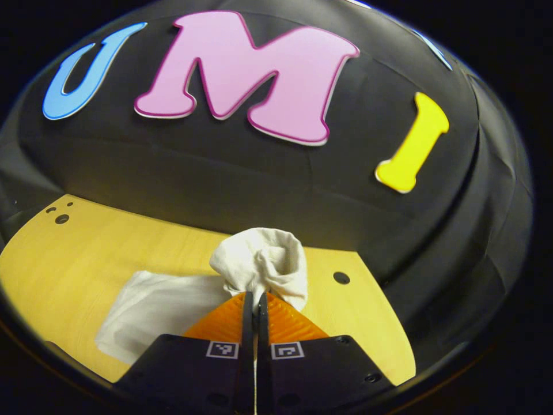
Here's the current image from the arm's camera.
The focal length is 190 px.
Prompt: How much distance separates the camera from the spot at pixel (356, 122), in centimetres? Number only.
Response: 28.8

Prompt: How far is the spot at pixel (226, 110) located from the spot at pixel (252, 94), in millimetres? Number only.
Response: 53

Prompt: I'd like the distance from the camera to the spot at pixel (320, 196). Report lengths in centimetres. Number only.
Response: 38.7

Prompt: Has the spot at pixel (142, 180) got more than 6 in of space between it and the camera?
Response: yes

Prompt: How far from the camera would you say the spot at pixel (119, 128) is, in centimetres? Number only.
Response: 23.0

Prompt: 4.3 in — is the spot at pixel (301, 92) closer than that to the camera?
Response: no

